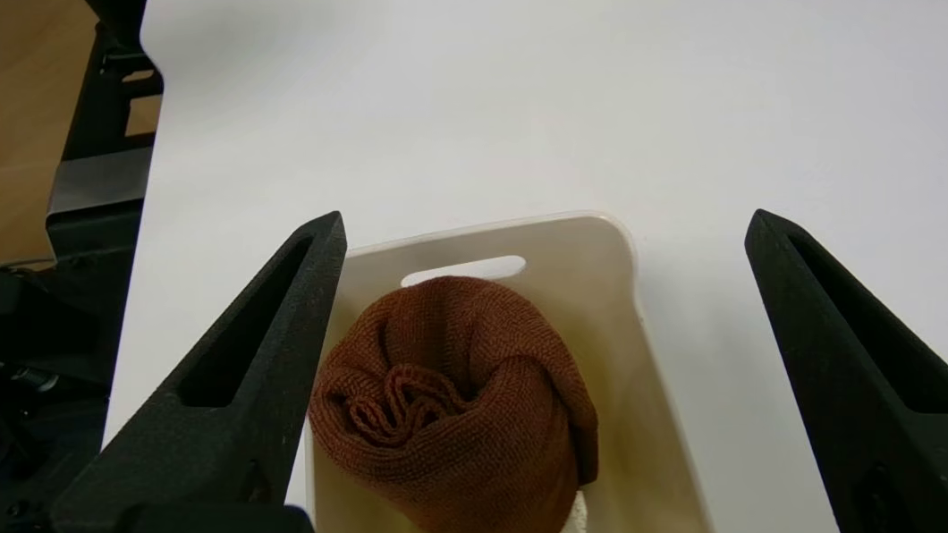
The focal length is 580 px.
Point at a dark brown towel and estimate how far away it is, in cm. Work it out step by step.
Position in the image: (455, 415)
Edges: (397, 507), (539, 313)
Size in the image = sqrt((539 - 397)^2 + (507 - 313)^2) = 240 px
Physical size ≈ 6.4 cm
Depth = focal length * physical size / size in the image = 580 * 6.4 / 240 = 15.5 cm
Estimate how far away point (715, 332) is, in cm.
28.6
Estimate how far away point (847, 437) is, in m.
0.085
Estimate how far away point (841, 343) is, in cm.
8.7
